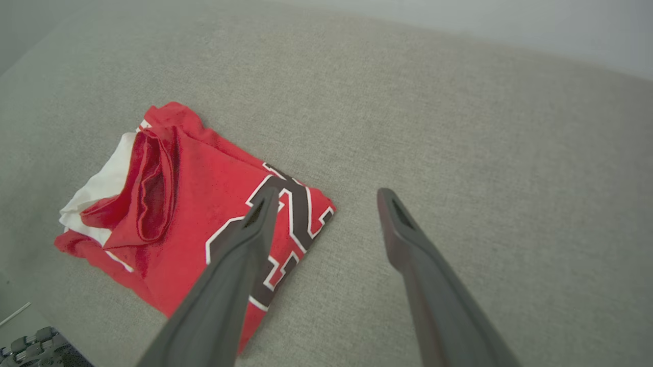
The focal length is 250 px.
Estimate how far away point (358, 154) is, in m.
0.24
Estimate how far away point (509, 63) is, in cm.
28.5
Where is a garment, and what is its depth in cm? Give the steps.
Position in the image: (194, 181)
Endpoints: (143, 298), (238, 148)
Size in the image = sqrt((238 - 143)^2 + (298 - 148)^2) = 178 px
True size ≈ 15.8 cm
Distance from the camera = focal length * true size / size in the image = 250 * 15.8 / 178 = 22.2 cm
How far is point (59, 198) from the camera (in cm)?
26.6
